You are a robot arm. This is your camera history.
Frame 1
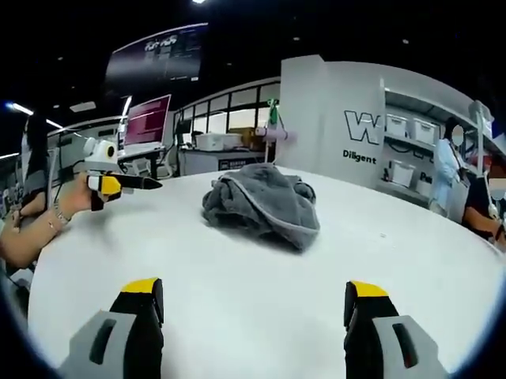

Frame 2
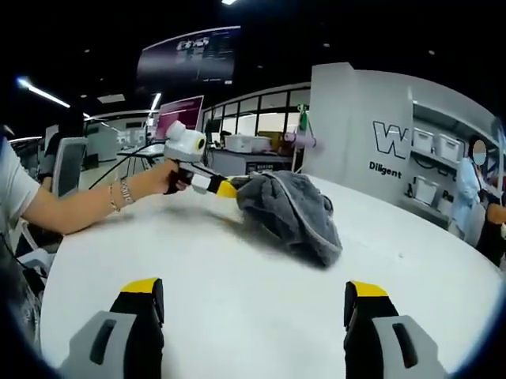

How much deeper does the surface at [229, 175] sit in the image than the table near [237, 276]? I'd say 221.4 cm.
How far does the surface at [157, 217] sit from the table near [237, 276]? Somewhere around 23.2 cm.
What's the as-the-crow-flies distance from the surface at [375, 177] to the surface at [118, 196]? Around 271.4 cm.
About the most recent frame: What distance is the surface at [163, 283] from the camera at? About 16.5 cm from the camera.
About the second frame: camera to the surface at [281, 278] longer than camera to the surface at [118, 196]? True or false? False.
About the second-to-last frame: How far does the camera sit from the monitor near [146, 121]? 61.3 cm, roughly.
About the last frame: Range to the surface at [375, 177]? Close to 198.4 cm.
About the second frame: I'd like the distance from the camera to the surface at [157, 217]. Its depth is about 32.1 cm.
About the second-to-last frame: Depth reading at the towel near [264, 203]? Roughly 26.6 cm from the viewpoint.
